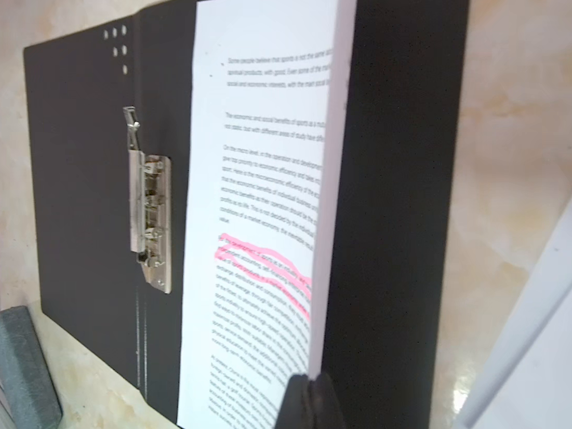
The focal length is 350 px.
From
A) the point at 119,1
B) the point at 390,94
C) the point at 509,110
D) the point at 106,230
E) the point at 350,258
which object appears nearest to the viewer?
the point at 509,110

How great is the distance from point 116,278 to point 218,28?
0.773 feet

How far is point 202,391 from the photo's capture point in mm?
273

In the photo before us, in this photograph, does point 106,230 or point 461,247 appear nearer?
point 461,247

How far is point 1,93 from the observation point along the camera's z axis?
50.0 centimetres

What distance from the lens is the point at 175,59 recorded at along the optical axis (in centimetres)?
25.1

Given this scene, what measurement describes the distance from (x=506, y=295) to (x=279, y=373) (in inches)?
5.43

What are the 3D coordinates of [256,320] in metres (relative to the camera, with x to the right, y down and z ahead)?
(-0.018, 0.062, 0.228)

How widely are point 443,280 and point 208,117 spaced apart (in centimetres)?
17.2

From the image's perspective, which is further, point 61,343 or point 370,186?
point 61,343

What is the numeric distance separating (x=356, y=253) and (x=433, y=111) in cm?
7.4

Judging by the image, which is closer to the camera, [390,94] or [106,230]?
[390,94]

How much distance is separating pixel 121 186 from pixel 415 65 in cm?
26.7

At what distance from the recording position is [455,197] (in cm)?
14.6

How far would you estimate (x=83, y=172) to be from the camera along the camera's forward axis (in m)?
0.362

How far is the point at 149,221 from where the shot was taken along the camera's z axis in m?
0.270

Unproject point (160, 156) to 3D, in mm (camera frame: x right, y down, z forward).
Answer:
(-95, -42, 271)

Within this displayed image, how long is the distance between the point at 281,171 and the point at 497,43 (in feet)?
0.388

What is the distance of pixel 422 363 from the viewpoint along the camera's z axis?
16.4 centimetres

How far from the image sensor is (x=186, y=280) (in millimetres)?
271

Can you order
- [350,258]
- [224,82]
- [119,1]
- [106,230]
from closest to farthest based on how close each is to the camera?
1. [350,258]
2. [224,82]
3. [119,1]
4. [106,230]

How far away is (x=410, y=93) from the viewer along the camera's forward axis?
0.152m

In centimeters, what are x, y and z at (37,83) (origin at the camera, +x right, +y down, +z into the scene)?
(-28.7, -14.3, 41.5)
